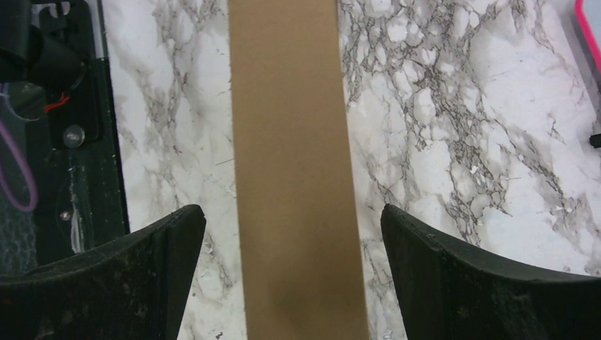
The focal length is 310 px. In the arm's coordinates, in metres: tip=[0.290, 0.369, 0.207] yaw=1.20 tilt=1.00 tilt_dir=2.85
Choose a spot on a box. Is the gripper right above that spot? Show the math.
Box: pixel (298, 178)
Going straight down, the gripper lands at: (293, 210)
Offset right in the picture: about 0.002 m
Offset up in the picture: about 0.016 m
Picture right, in the arm's axes = (cos(yaw), sin(yaw)) = (cos(1.20), sin(1.20)) = (0.362, 0.932)
Picture up, in the arm's axes = (-sin(yaw), cos(yaw)) = (-0.932, 0.362)
Move = offset right * picture right + offset up * picture up = 0.002 * (0.362, 0.932) + 0.016 * (-0.932, 0.362) = (-0.014, 0.008) m
Target = tip + move = (0.290, 0.369) + (-0.014, 0.008) = (0.276, 0.377) m
Distance to move = sqrt((-0.014)^2 + 0.008^2) = 0.016 m
Lined up (within 0.02 m)? 0.016 < 0.02, so yes
